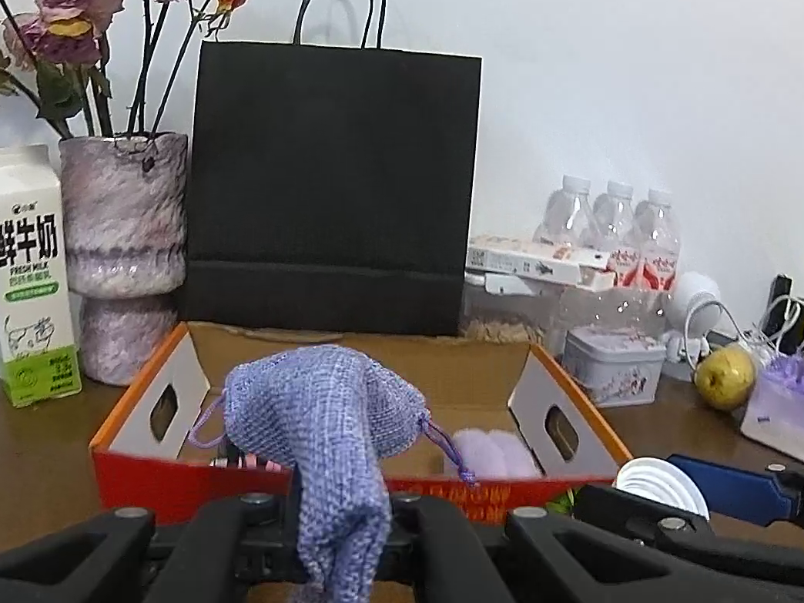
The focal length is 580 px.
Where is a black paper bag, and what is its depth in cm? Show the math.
Location: (331, 176)
Opposite edges: (319, 329), (340, 48)
Apparent size = sqrt((340 - 319)^2 + (329 - 48)^2) = 282 px
Physical size ≈ 25.6 cm
Depth = focal length * physical size / apparent size = 580 * 25.6 / 282 = 52.7 cm
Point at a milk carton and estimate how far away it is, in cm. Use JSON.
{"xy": [18, 207], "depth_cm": 43.1}
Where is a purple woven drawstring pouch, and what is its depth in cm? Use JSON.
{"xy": [326, 413], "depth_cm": 12.4}
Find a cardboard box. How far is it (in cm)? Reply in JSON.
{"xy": [477, 385], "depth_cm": 52.6}
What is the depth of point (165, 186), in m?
0.490
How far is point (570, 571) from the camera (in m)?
0.072
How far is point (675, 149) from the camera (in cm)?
60.1
